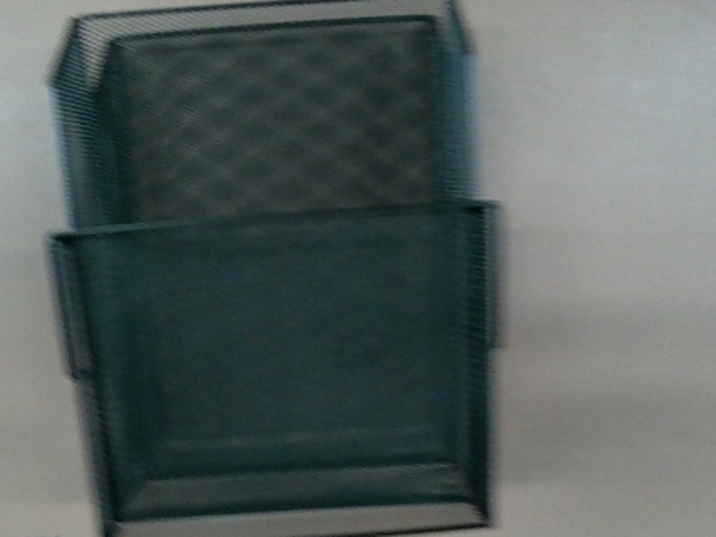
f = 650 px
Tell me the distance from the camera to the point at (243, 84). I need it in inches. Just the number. 19.4
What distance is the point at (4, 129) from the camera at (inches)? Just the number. 19.1
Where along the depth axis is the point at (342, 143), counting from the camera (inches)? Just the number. 19.9
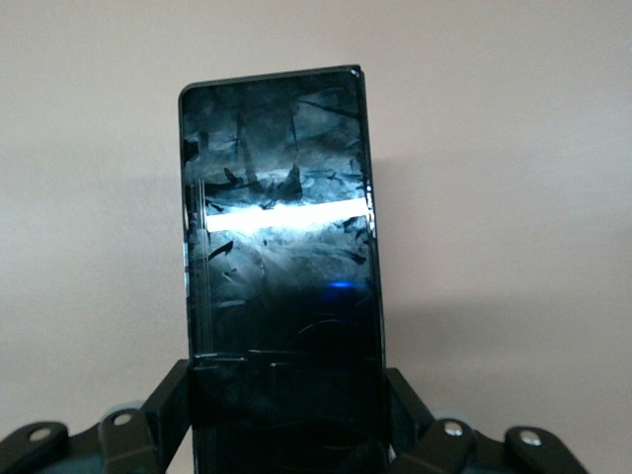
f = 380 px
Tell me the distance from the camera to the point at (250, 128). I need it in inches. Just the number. 5.5
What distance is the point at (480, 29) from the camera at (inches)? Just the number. 9.4
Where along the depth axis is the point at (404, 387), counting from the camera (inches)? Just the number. 5.2
